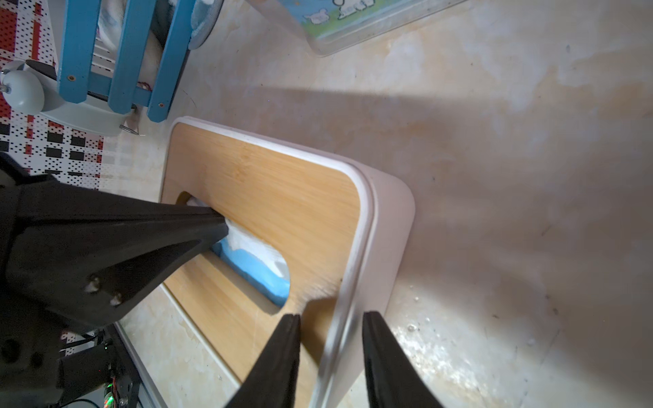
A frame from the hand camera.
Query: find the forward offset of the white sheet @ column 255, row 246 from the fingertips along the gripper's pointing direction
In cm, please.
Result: 3.9 centimeters
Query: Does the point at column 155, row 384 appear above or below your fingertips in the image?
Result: Below
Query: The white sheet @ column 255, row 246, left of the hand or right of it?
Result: Left
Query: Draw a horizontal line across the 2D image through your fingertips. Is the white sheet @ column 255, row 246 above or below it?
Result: Above
